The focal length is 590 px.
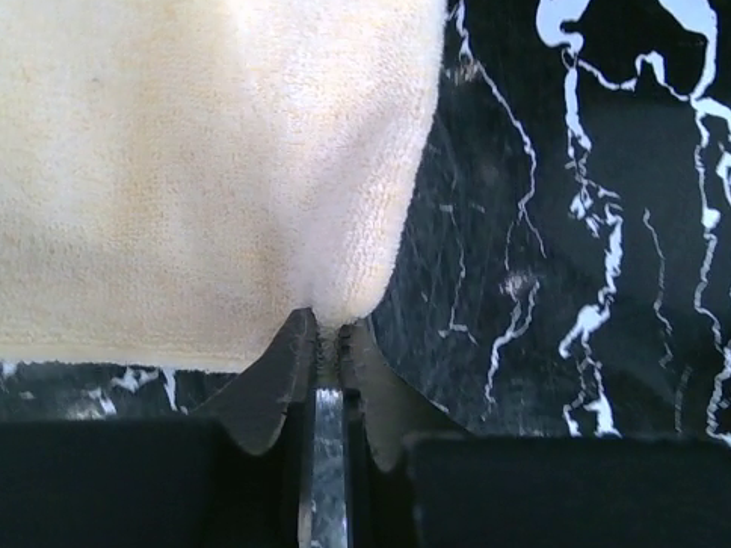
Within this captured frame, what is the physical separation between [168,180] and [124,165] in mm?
11

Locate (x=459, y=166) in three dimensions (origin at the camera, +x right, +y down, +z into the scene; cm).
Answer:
(2.8, -3.3, 17.9)

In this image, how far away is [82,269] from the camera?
0.14 meters

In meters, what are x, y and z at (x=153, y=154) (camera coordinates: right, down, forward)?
(-0.050, -0.028, 0.135)

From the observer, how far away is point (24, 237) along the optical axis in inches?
5.27

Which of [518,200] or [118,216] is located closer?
[118,216]

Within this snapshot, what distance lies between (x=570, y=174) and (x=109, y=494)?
0.598 feet

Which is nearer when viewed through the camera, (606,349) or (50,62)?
(50,62)

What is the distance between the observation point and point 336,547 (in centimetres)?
16.6

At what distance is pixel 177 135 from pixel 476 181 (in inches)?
3.58

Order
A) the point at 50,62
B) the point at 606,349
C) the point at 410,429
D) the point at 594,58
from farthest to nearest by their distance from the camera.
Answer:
the point at 606,349
the point at 594,58
the point at 50,62
the point at 410,429

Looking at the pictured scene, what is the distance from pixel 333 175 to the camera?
13.9 centimetres

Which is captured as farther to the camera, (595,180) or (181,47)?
(595,180)

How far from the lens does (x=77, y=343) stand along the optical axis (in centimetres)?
14.6

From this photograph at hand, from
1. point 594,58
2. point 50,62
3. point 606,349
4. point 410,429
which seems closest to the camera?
point 410,429

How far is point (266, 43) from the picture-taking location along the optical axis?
135 mm

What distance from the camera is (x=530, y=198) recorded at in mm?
189

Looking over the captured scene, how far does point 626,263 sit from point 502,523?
18.6cm

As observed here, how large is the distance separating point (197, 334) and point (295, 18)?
0.08 meters

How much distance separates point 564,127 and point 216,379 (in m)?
0.13

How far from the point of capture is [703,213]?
0.21 metres

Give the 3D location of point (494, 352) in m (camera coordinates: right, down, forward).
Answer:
(0.043, 0.026, 0.199)

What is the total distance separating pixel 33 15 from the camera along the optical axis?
12.5 centimetres
